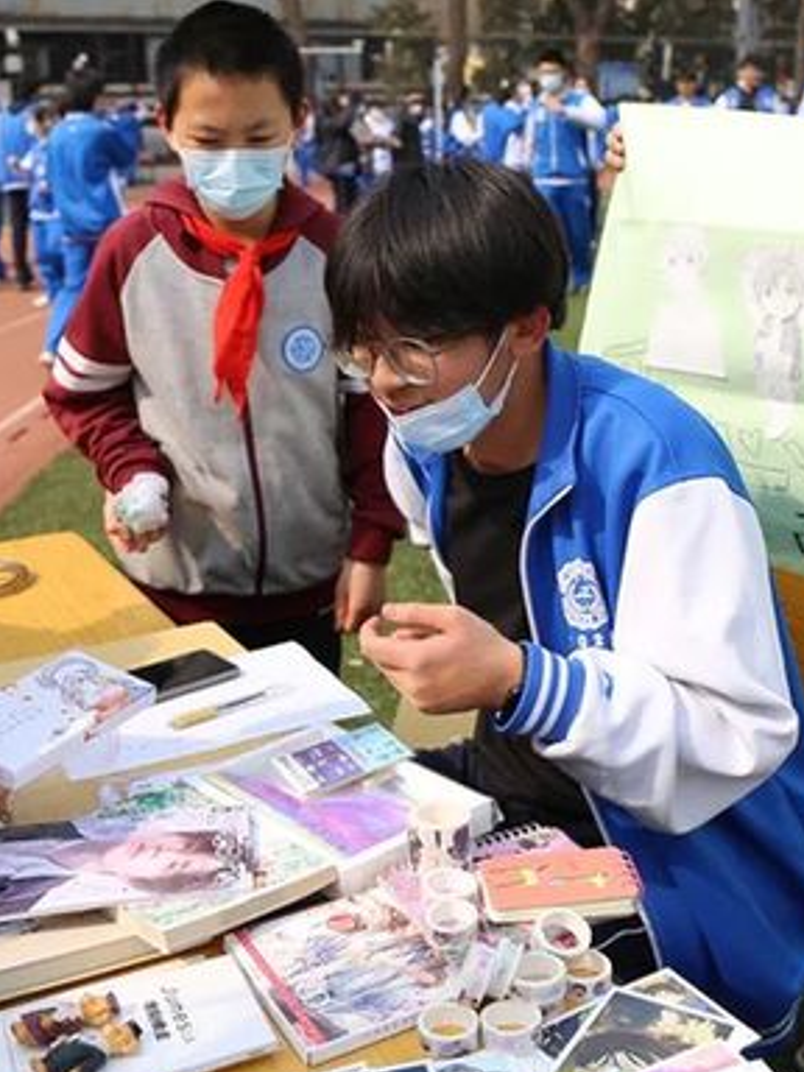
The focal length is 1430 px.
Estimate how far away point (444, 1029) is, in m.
1.50
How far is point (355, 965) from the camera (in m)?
1.62
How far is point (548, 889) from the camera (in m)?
1.71
